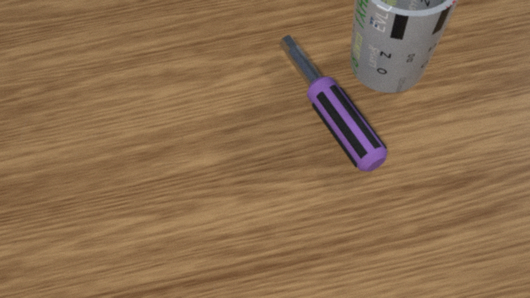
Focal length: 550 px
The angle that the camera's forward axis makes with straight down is 27°.
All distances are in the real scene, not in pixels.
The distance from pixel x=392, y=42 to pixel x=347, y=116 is 4.5 centimeters.
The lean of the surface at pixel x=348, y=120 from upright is 83°.
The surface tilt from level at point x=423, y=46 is 87°.
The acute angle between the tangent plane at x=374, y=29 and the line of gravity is 3°.
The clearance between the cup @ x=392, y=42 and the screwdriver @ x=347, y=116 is 1.6 centimeters.
